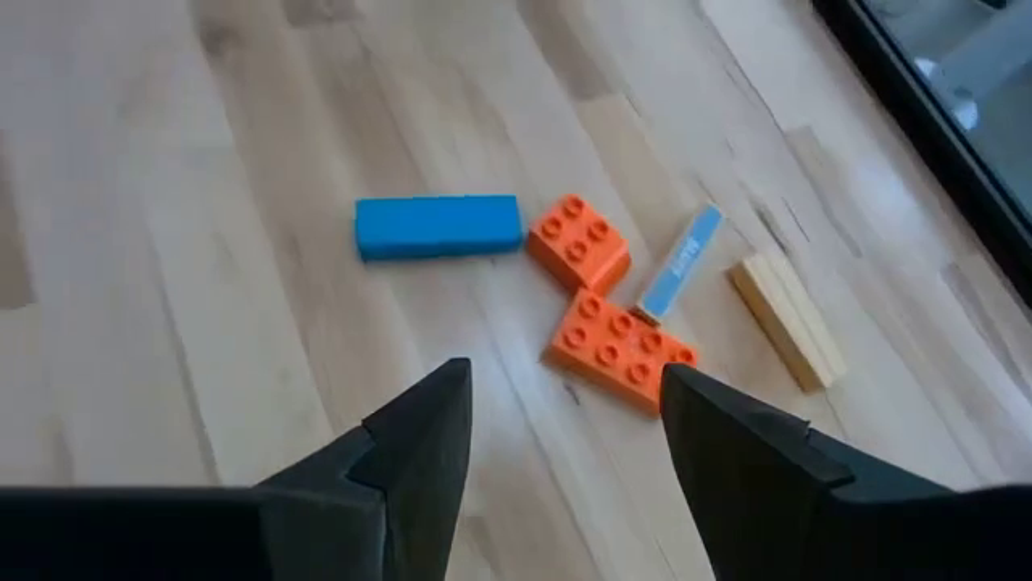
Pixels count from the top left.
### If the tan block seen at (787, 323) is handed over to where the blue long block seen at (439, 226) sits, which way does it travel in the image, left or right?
left

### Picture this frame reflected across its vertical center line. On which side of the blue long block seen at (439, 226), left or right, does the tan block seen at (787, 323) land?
left

